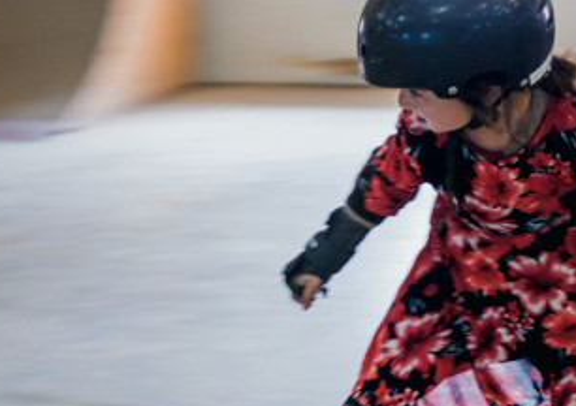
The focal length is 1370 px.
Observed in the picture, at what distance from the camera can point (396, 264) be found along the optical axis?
352cm

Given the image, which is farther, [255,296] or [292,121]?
[292,121]

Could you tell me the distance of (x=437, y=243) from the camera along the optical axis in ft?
5.75

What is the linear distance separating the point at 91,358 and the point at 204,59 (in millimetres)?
3833

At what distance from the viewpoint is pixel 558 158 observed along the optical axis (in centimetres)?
163

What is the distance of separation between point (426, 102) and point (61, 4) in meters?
4.58

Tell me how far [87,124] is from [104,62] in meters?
0.42

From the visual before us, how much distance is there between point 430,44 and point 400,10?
6cm

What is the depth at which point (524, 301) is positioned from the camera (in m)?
1.69

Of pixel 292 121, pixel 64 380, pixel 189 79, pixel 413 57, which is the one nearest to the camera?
pixel 413 57

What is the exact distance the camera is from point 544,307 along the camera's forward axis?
1682 mm

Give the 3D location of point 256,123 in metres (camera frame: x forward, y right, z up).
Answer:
(5.53, -0.13, 0.32)

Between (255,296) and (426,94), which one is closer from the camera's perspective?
(426,94)

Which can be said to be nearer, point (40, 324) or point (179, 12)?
point (40, 324)

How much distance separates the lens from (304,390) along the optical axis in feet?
8.74

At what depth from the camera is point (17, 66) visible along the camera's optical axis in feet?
19.6

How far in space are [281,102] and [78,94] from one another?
90cm

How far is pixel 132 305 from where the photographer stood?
3212 millimetres

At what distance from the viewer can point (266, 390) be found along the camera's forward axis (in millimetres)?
2665

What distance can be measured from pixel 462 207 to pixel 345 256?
156 millimetres

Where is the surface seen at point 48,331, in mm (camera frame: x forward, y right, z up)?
(3046, -539, -289)

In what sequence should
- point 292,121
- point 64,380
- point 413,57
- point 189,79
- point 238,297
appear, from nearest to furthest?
point 413,57
point 64,380
point 238,297
point 292,121
point 189,79

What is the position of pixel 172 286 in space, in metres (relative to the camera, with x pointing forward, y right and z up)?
(3.35, -0.28, -0.21)
